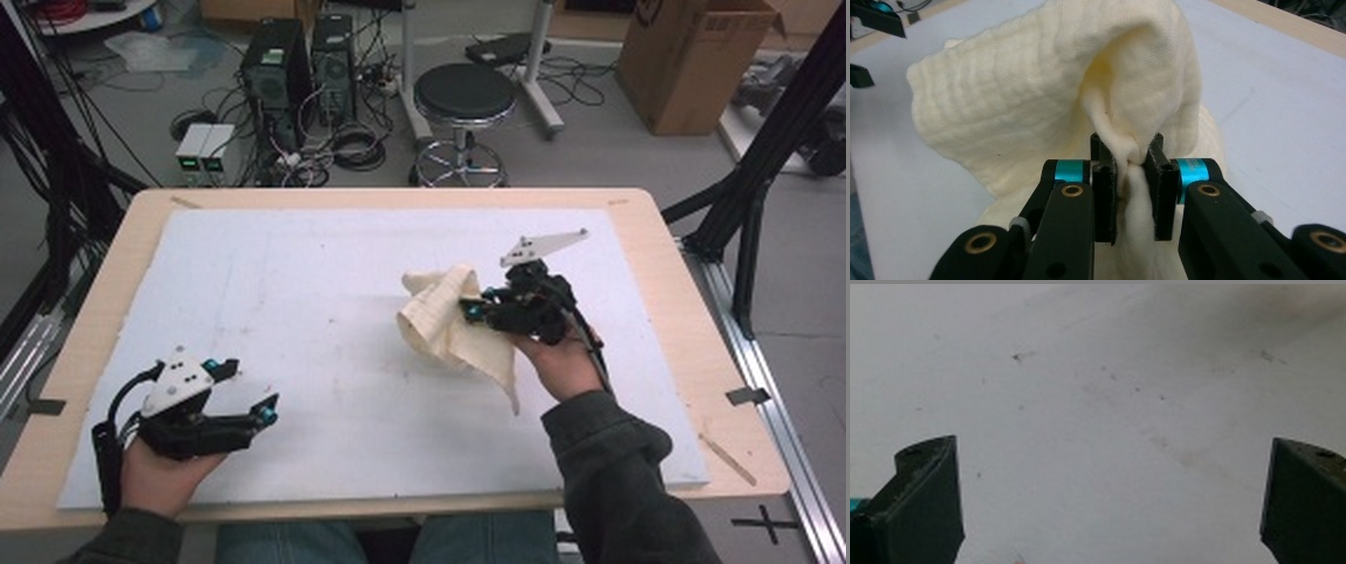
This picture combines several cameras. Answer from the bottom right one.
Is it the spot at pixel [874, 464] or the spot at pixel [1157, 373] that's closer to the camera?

the spot at pixel [874, 464]

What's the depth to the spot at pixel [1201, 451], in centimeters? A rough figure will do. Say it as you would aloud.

twenty-two centimetres

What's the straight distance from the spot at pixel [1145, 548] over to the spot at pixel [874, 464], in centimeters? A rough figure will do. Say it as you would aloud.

thirteen centimetres

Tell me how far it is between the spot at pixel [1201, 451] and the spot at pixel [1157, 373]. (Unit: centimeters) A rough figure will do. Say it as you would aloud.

six centimetres

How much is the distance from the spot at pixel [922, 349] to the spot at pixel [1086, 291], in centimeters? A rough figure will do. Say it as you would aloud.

twelve centimetres

